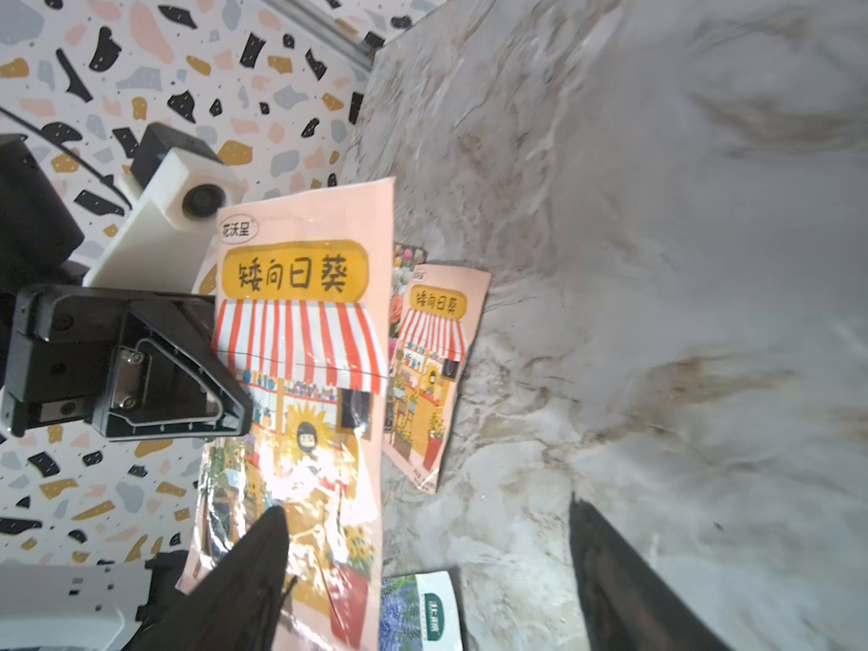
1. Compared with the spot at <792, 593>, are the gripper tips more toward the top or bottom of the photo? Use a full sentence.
The gripper tips are closer to the top edge than the spot at <792, 593>.
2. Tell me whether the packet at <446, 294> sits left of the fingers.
No
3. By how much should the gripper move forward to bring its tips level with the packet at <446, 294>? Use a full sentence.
Along where the gripper points, the separation between its tips and the packet at <446, 294> is 24.2 cm.
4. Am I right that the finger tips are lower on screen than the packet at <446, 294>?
Yes.
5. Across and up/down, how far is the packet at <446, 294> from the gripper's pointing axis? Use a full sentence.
In the gripper frame, pointing the fingers straight at the packet at <446, 294> calls for a shift of 1.2 cm right and 5.5 cm down.
